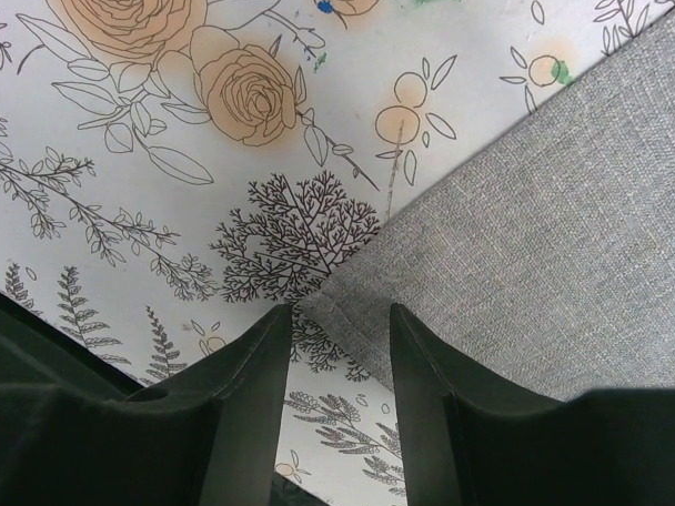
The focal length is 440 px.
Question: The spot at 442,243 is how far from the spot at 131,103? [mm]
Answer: 103

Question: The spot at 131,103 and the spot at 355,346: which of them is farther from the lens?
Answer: spot at 355,346

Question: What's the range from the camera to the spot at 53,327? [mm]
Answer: 163

